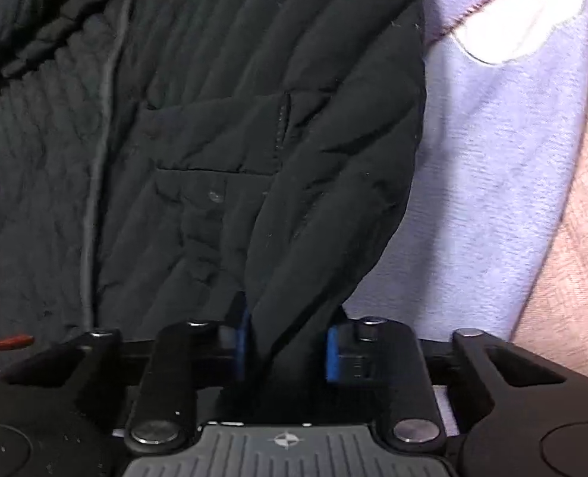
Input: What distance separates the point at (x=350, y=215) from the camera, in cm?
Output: 11.1 centimeters
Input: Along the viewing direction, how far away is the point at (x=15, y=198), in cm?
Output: 31.6 centimeters
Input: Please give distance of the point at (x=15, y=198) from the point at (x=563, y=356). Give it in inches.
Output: 15.0 inches
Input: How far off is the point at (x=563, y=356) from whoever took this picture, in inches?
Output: 4.8 inches
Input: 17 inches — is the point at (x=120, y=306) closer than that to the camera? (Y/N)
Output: Y
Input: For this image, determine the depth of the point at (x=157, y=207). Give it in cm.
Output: 20.9 centimeters
